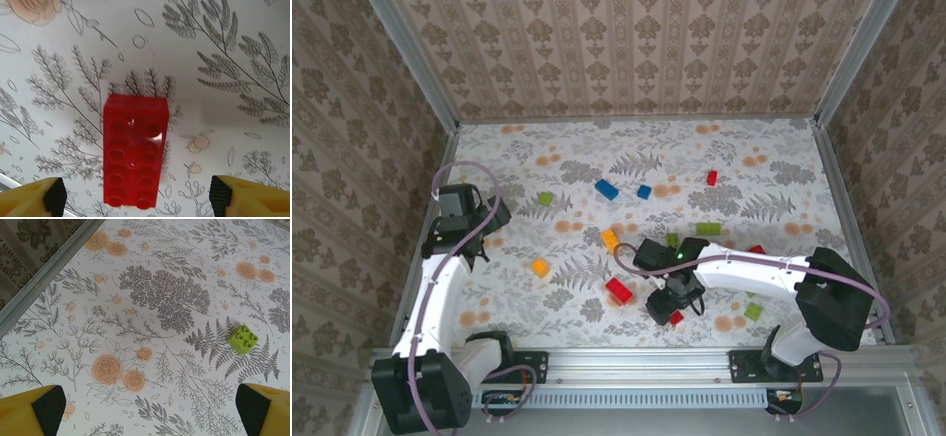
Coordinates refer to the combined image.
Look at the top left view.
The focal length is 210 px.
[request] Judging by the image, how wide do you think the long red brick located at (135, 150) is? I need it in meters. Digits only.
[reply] 0.032
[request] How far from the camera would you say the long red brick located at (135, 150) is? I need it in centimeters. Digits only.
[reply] 10.7
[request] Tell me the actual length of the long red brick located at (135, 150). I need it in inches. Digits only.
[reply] 2.6
